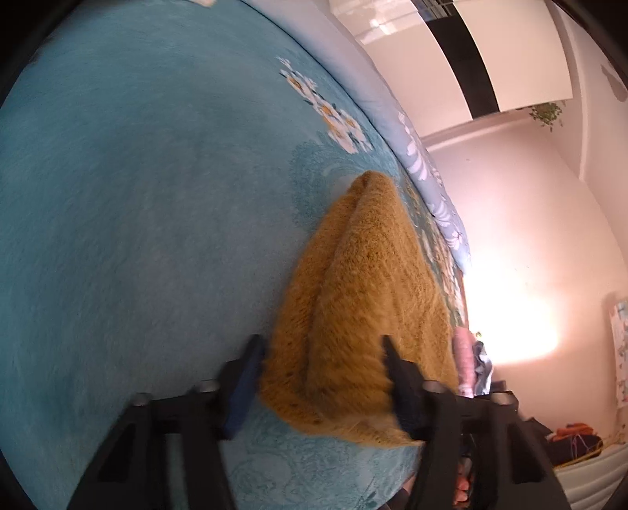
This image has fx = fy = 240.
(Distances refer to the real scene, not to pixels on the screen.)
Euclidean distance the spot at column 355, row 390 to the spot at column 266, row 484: 9.3 centimeters
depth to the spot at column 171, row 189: 11.0 centimeters
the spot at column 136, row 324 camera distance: 8.5 centimeters
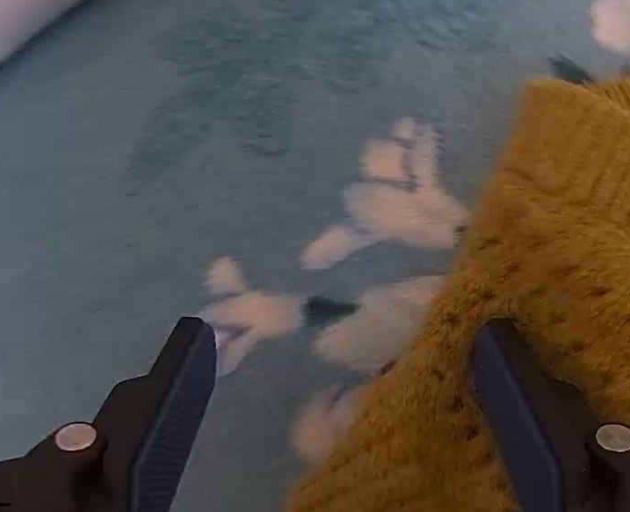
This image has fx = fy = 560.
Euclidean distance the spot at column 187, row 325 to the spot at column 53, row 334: 6.7 centimeters
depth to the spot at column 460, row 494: 10.6 centimeters
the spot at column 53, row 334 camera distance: 15.3 centimeters
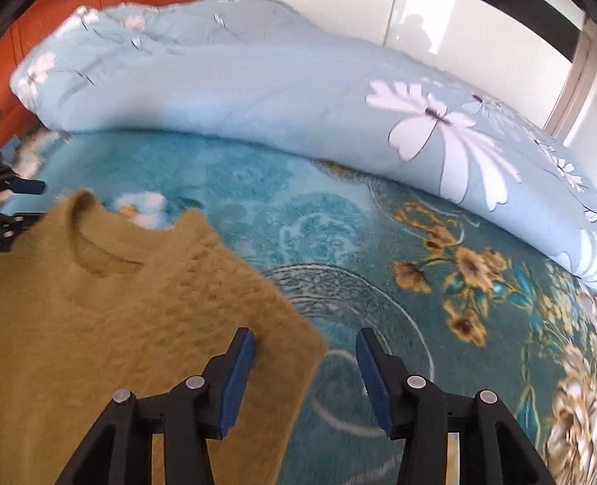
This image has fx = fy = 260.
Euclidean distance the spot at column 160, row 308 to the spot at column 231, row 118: 19.5 centimeters
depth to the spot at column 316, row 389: 11.3 centimeters
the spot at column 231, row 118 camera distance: 23.5 centimeters
